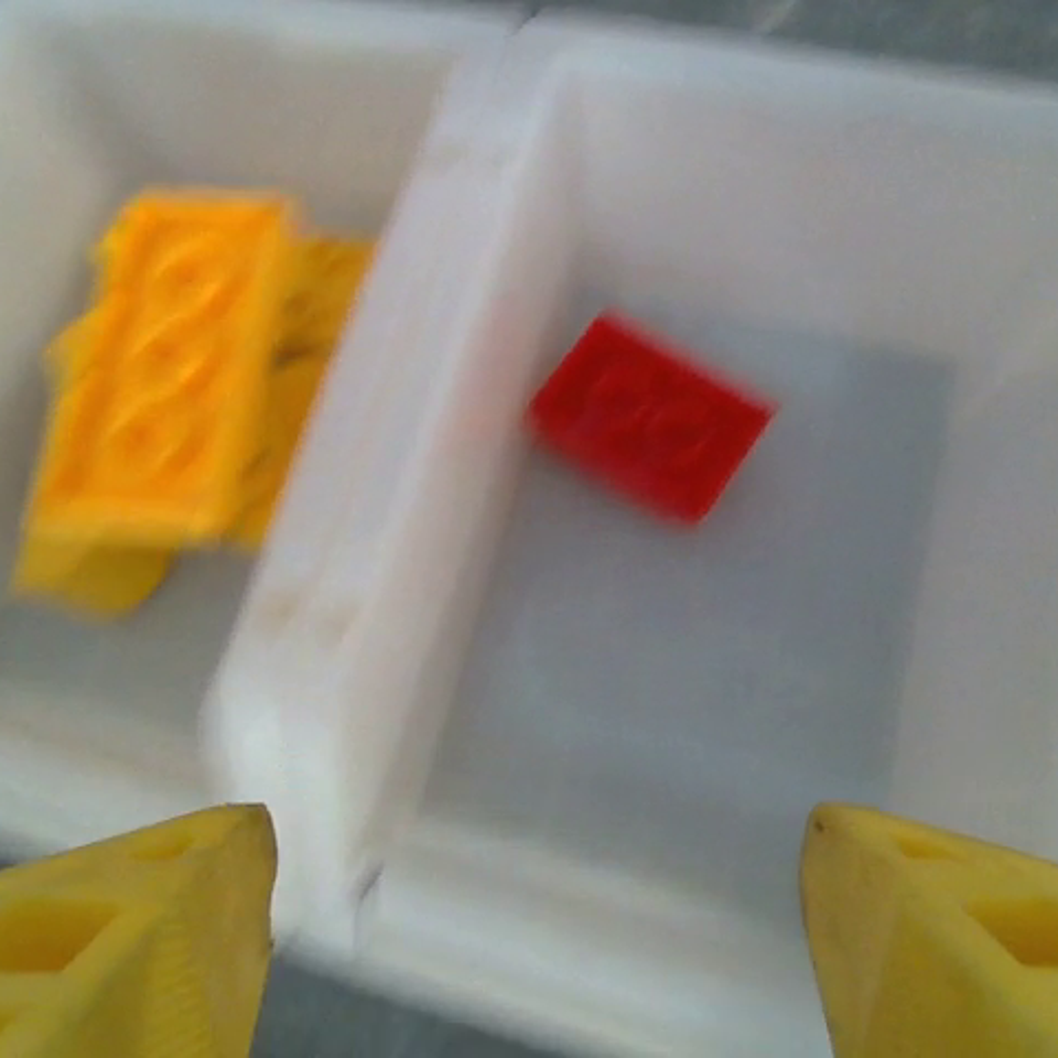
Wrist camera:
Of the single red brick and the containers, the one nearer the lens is the containers.
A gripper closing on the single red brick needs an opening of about 4.8 centimeters.
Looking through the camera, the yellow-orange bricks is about 15.0 centimeters away.
